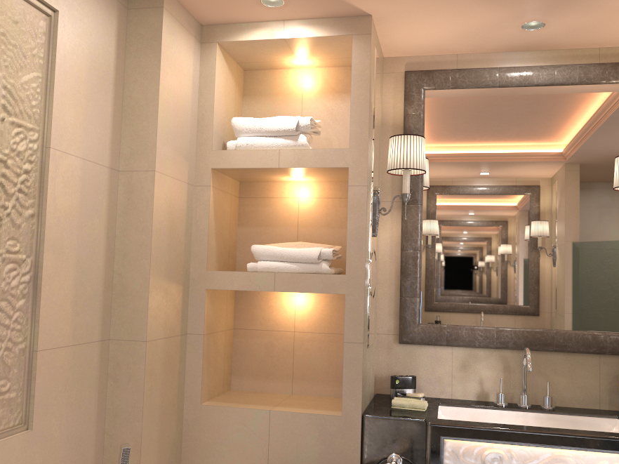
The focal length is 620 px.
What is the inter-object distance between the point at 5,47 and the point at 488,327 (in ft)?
7.30

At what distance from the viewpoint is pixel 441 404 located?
2769 millimetres

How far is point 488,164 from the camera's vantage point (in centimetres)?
292

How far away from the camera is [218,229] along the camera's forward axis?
2.80 meters

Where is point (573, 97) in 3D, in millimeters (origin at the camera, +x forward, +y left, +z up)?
(2862, -1215, 617)

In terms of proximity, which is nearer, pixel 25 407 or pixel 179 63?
pixel 25 407

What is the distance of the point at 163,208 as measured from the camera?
2428 millimetres

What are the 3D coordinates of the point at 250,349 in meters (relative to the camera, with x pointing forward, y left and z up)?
(2.99, 0.29, -0.56)

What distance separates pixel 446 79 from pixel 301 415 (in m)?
1.69

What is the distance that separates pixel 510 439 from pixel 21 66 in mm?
2101

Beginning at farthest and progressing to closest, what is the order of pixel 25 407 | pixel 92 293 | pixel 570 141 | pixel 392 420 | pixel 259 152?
pixel 570 141 → pixel 259 152 → pixel 392 420 → pixel 92 293 → pixel 25 407

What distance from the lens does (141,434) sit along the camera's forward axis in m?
2.28

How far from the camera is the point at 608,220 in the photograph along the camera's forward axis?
2787mm

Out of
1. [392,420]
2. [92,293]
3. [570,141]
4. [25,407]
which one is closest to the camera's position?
[25,407]

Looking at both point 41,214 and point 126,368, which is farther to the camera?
point 126,368

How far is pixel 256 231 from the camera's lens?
3.03 metres

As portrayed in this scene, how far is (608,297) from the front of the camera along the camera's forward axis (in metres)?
2.76

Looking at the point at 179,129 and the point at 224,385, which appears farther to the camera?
the point at 224,385

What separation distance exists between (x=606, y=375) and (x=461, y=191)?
1.04m

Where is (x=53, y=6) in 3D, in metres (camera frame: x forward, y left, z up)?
(1.99, 0.81, 0.72)

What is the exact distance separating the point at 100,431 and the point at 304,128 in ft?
4.73

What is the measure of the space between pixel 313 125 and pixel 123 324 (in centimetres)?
115

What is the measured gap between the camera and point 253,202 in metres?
3.05
